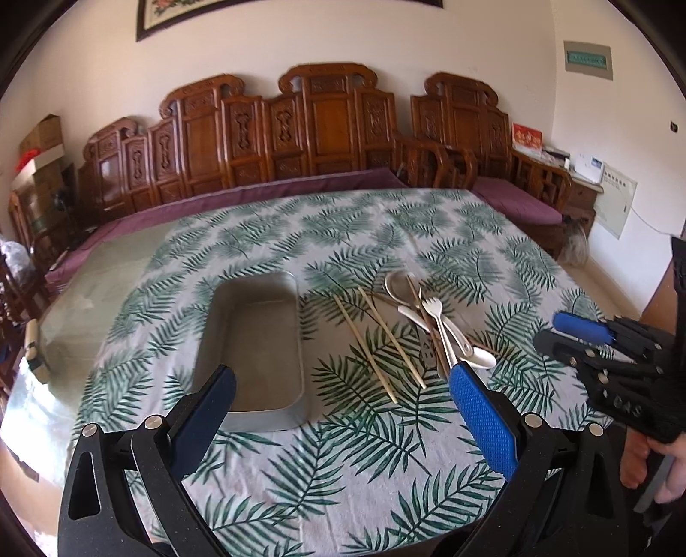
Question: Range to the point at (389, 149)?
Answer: 126.9 centimetres

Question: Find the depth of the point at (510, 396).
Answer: 25.9 centimetres

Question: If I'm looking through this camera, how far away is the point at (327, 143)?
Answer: 122.4 centimetres

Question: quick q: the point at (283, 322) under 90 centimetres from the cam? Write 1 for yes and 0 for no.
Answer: 1

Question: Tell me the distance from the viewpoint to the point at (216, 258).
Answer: 50.9 centimetres

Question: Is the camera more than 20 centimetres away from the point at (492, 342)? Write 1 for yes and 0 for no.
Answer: 1

